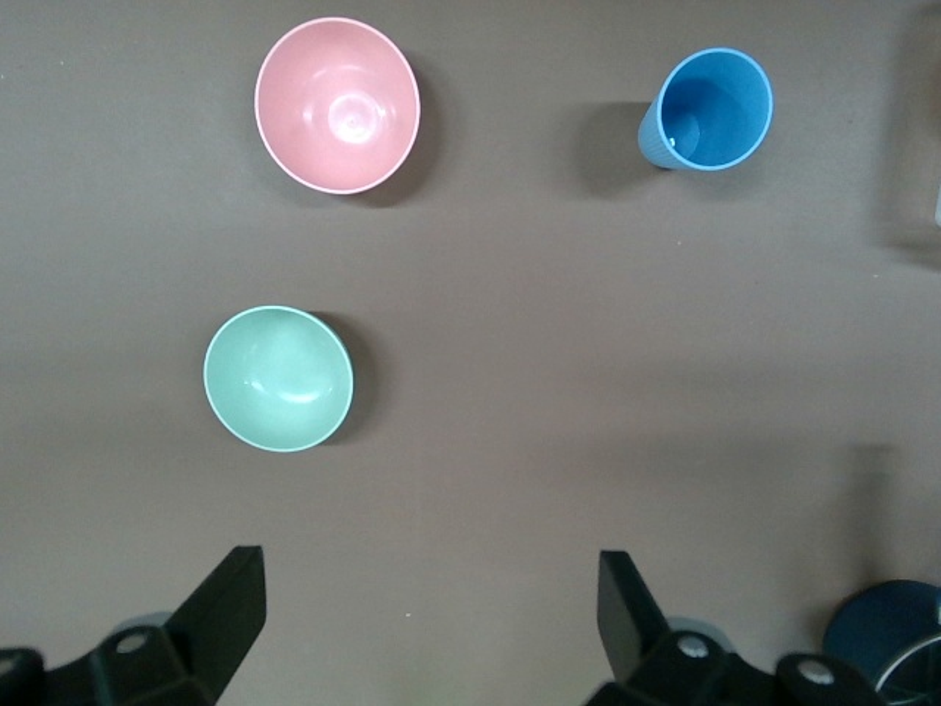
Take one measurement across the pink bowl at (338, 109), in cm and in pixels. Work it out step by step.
Actual size ≈ 13.6 cm
Edge pixels: (255, 105), (419, 105)
Size in pixels = 419 - 255 = 164 px
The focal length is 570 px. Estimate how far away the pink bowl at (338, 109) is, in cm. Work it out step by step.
Depth = focal length · actual size / size in pixels = 570 · 13.6 / 164 = 47.3 cm
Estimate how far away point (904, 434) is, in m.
0.558
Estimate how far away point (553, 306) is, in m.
0.543
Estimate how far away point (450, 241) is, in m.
0.534
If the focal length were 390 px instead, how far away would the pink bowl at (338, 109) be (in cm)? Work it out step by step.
Depth = focal length · actual size / size in pixels = 390 · 13.6 / 164 = 32.3 cm
